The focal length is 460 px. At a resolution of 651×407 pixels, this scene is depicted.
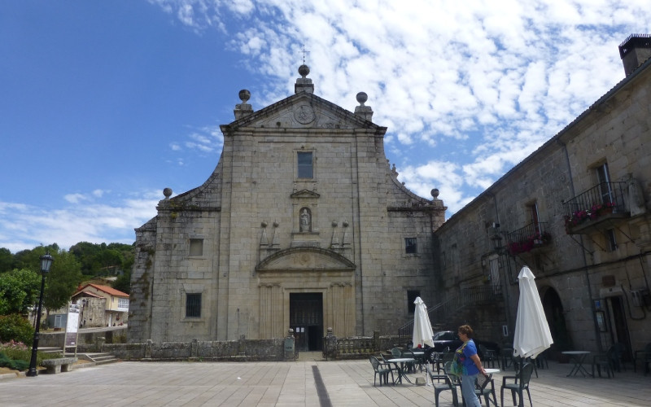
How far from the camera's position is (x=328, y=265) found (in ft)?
86.0

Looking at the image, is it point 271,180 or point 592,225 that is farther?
point 271,180

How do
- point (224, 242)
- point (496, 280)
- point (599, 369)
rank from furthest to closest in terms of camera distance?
point (224, 242), point (496, 280), point (599, 369)

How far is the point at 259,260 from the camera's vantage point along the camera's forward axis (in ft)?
85.5

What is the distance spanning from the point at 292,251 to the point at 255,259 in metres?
2.14

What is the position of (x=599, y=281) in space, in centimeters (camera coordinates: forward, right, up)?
(1476, 886, -251)

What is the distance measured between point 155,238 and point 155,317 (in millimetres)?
4453

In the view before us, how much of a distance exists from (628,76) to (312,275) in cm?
1784

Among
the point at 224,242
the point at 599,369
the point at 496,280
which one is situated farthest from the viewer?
the point at 224,242

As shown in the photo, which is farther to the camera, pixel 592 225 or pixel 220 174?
pixel 220 174

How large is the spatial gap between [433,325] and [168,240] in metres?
15.4

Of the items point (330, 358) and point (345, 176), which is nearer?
point (330, 358)

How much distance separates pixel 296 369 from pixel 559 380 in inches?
369

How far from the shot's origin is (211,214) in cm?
2681

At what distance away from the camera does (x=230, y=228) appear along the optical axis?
26.5 meters

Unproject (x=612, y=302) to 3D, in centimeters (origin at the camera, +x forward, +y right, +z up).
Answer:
(1441, 906, -312)

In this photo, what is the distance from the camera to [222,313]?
82.7 ft

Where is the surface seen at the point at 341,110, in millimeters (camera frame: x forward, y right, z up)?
(28719, 999, 5866)

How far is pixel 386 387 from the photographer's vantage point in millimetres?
12086

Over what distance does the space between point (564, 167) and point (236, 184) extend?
17.6 metres

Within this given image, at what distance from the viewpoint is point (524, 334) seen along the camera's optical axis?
8.63m

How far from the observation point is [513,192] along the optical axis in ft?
65.2

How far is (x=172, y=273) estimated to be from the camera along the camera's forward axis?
84.2ft
